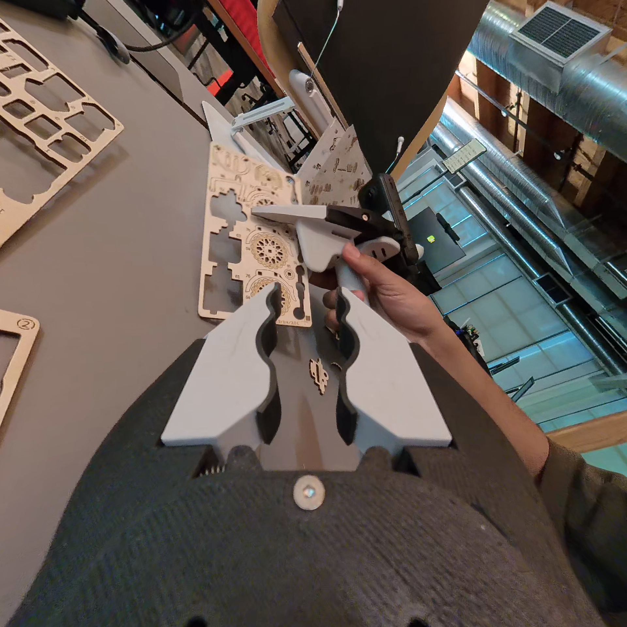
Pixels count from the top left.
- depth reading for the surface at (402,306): 243 mm
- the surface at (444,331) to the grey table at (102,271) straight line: 263 mm
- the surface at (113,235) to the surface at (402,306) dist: 224 mm
